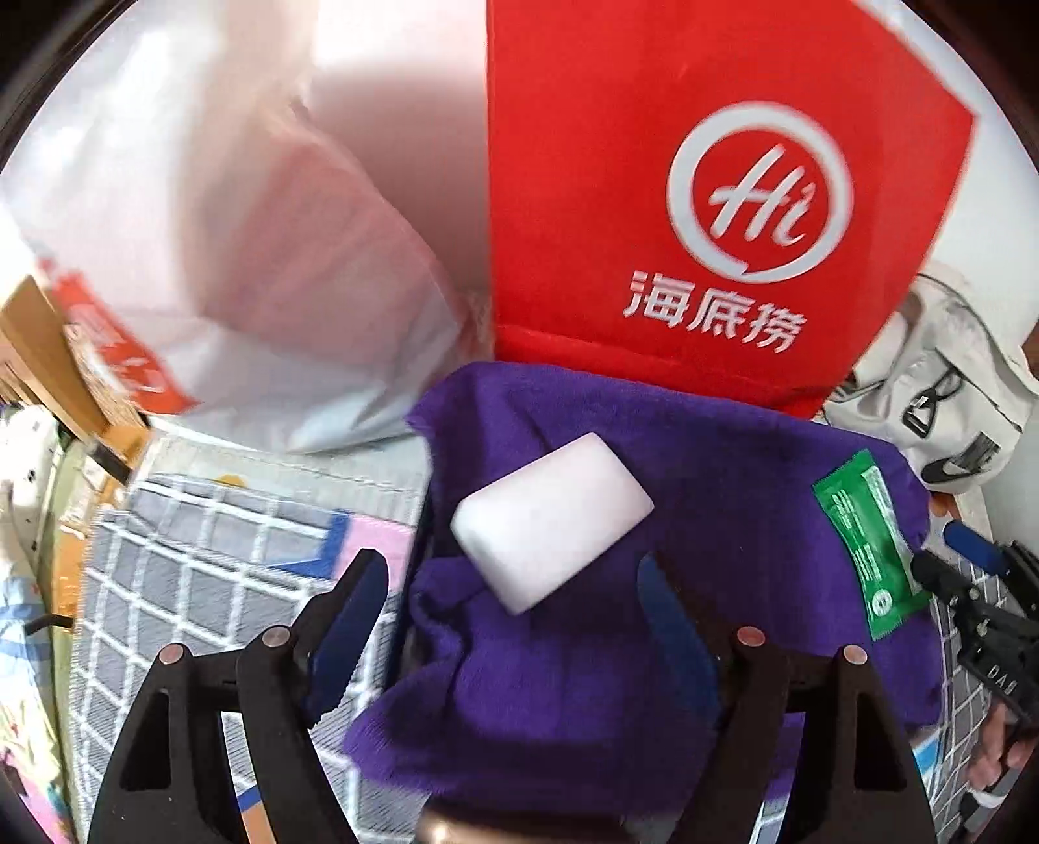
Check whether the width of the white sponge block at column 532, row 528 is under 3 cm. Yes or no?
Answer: no
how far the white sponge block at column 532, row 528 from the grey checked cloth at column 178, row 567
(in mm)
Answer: They're about 216 mm apart.
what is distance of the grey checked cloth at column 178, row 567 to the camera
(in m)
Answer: 0.172 m.
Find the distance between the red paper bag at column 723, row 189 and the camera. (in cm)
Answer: Maybe 11.6 cm.
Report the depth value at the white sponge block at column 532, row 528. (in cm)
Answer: Estimated at 15.7 cm.
